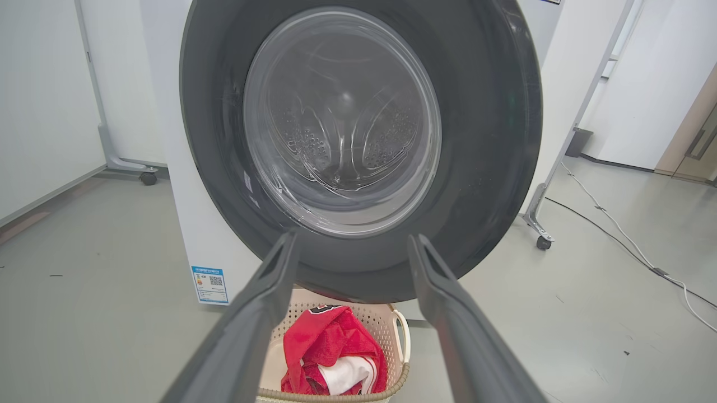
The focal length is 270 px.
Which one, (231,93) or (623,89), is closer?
(231,93)

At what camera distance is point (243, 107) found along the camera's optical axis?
1.305 feet

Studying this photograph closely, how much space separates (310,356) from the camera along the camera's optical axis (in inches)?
18.46

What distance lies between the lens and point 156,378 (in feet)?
1.428

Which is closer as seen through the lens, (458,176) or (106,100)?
(458,176)

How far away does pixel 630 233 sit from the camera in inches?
57.49

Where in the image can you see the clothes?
(330, 357)

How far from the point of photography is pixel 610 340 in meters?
0.802

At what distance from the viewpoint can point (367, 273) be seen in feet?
1.185

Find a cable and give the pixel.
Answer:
(627,237)

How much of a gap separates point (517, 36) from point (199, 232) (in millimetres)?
556

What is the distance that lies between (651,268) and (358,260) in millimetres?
1588

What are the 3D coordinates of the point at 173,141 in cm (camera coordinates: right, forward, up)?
(-28.2, 40.4, 10.9)

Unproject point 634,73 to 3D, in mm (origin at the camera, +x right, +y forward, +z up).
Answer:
(2515, 2367, 1292)

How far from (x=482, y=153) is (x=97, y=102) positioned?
1337 mm

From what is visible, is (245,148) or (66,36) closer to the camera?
(245,148)

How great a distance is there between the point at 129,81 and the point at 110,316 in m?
0.863

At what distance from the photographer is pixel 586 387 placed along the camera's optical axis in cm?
66.8

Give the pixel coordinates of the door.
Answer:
[358, 140]

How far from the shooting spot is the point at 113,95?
3.123 feet
